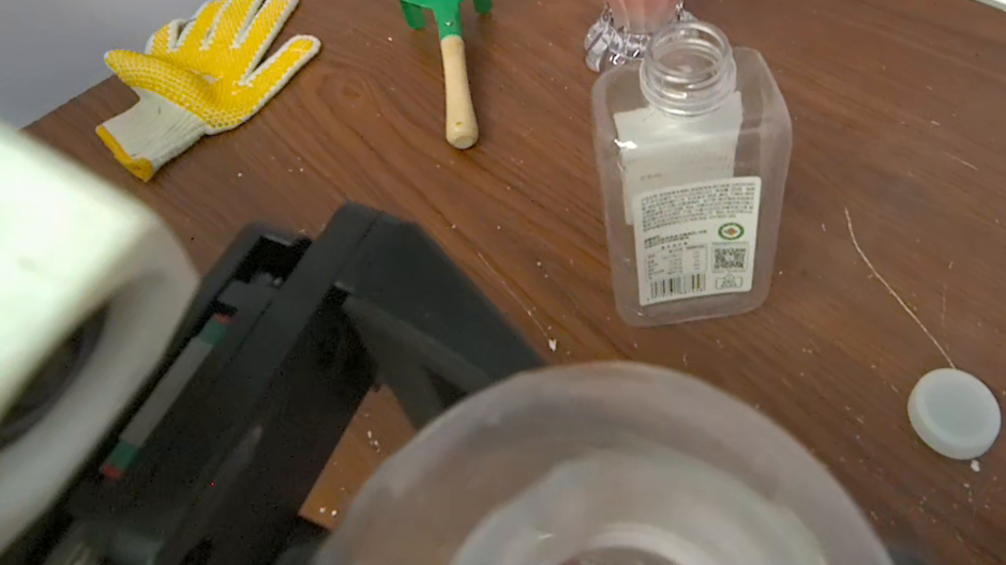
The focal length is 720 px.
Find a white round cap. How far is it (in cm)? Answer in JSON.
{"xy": [952, 406], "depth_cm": 36.6}
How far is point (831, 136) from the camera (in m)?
0.498
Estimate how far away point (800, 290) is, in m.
0.421
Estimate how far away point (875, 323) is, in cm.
40.4
